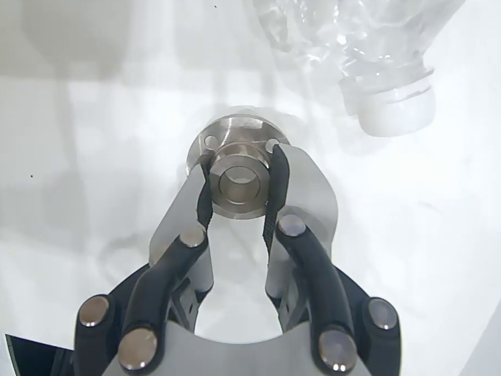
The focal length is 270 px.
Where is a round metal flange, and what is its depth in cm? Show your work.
Location: (235, 146)
Edge pixels: (216, 212), (249, 114)
Span in pixels = √((249 − 216)² + (212 − 114)²) = 103 px
True span ≈ 5.2 cm
Distance = focal length × true span / span in pixels = 270 × 5.2 / 103 = 13.6 cm
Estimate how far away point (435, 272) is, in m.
0.174
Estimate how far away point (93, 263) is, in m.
0.194
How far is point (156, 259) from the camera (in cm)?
8.5
